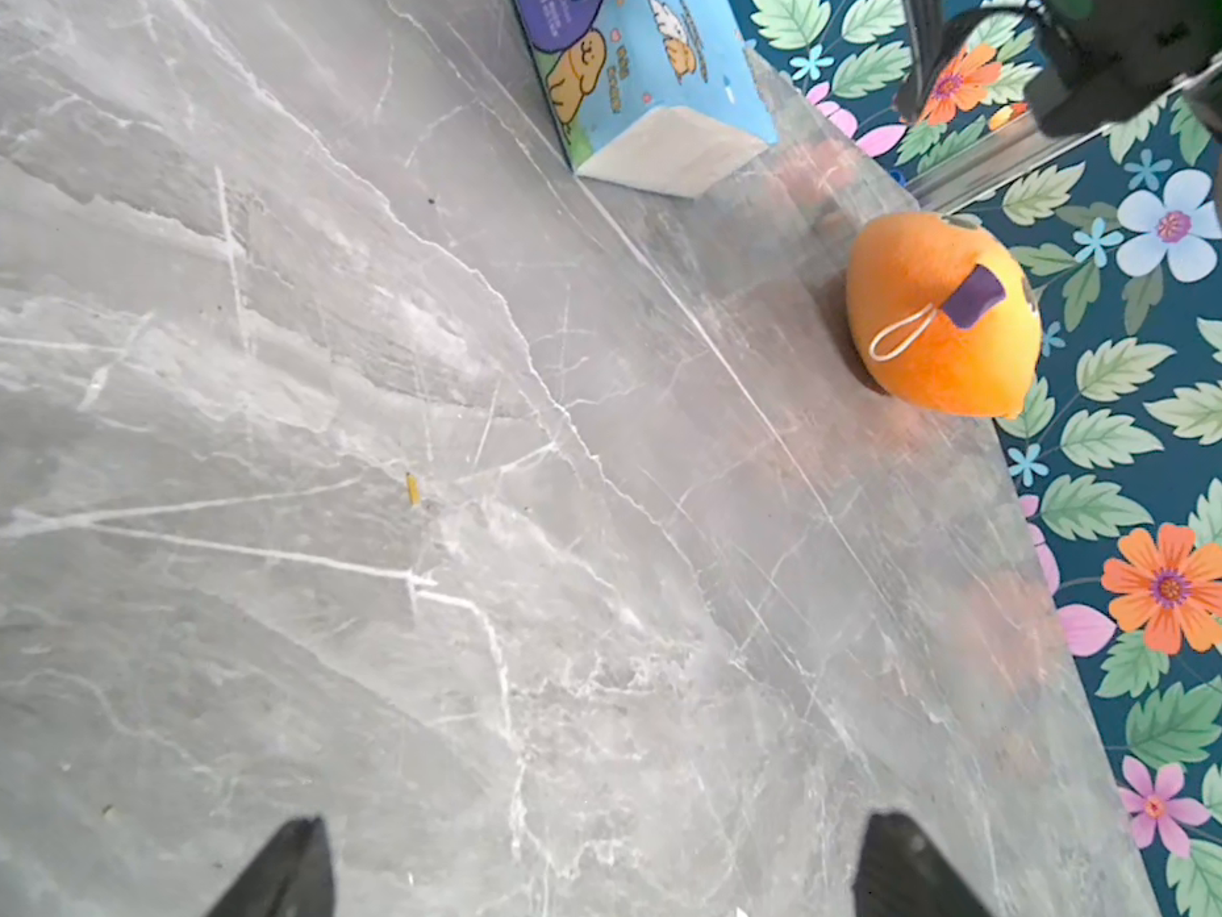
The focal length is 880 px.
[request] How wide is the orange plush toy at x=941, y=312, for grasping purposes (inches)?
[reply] 4.1
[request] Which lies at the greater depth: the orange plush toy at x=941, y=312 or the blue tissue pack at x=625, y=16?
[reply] orange plush toy
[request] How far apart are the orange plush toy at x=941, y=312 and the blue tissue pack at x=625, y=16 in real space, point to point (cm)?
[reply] 22.9
